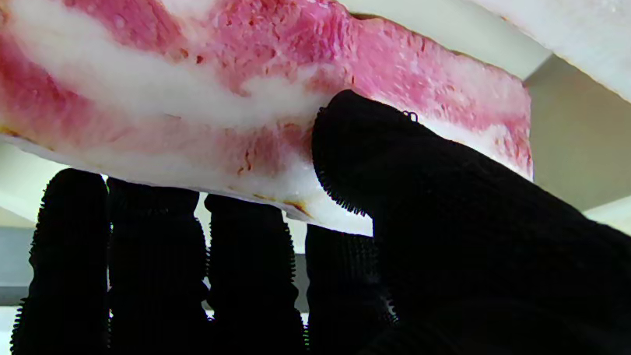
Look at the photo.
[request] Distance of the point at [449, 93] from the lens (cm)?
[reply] 11.8 cm
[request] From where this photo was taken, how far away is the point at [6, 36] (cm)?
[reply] 7.0 cm
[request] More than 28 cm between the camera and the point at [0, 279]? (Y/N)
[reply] Y
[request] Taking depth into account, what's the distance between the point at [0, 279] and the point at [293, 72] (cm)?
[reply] 49.9 cm
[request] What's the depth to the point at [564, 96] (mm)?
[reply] 141 mm
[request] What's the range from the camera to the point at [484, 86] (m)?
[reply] 0.126 m
